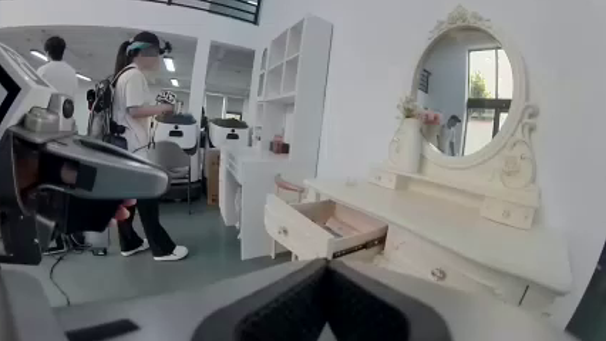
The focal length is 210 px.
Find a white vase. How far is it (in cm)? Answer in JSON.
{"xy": [407, 142], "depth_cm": 93.5}
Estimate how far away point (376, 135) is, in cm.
123.5
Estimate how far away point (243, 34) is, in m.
3.252
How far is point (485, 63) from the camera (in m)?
0.756
